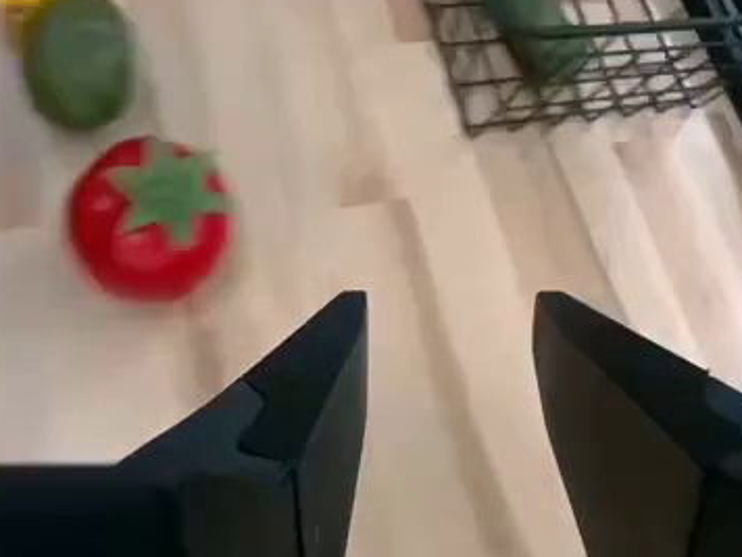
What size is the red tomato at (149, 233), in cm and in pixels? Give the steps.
Actual size ≈ 6.5 cm
Edges: (149, 138), (149, 299)
Size in the image = 299 − 138 = 161 px
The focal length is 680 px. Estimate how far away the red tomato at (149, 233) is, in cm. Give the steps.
Distance from the camera = focal length × actual size / size in the image = 680 × 6.5 / 161 = 27.5 cm
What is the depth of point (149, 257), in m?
0.263
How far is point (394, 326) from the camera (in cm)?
33.3
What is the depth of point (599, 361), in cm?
8.0
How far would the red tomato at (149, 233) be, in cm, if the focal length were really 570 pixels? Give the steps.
Distance from the camera = focal length × actual size / size in the image = 570 × 6.5 / 161 = 23.0 cm
